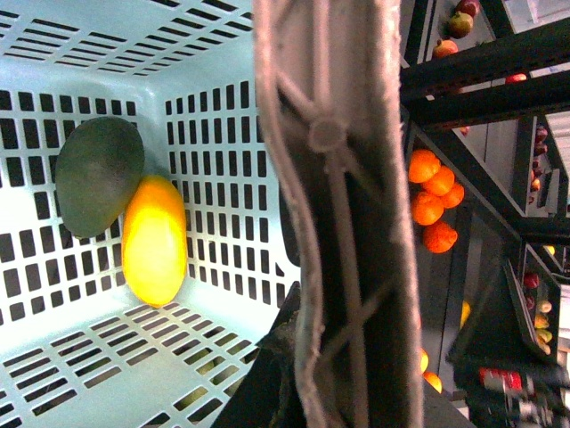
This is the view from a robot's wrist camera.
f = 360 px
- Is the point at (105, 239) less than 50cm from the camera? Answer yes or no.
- Yes.
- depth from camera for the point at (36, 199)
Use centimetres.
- Roughly 26.5cm.
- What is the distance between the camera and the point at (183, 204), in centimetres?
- Roughly 34.0cm.
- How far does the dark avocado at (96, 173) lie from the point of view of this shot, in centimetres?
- Roughly 24.9cm.
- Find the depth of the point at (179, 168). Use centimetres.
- Roughly 32.9cm.
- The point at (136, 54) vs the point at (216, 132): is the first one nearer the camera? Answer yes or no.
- Yes.
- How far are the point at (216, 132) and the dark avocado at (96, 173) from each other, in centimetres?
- Roughly 9.9cm.
